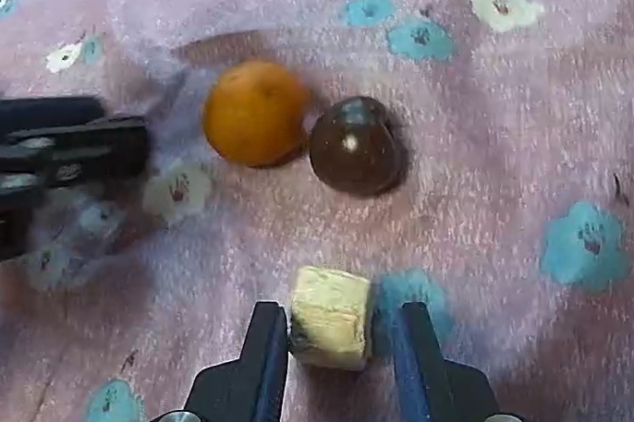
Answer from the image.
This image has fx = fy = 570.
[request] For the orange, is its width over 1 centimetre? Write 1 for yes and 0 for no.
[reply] 1
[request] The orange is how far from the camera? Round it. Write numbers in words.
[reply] Sixteen centimetres.
